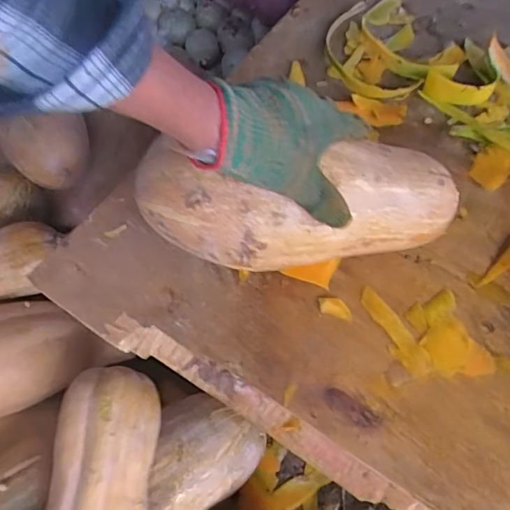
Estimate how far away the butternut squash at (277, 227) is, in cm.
40.1
